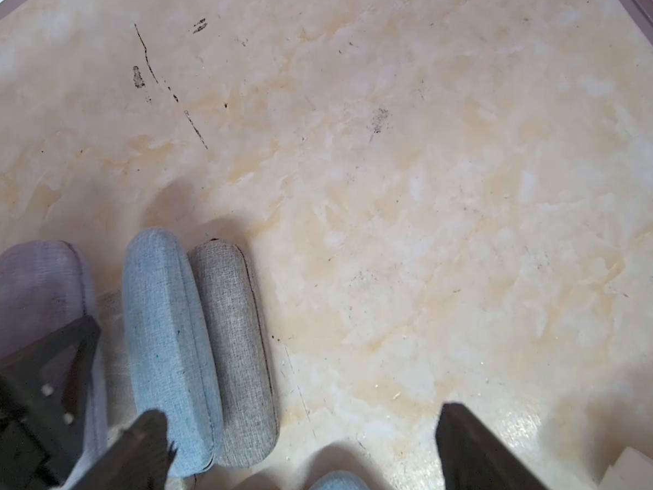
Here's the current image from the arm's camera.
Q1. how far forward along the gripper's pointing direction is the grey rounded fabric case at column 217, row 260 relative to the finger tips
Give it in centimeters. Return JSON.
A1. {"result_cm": 18.9}

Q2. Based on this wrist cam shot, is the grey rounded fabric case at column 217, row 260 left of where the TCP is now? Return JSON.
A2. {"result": true}

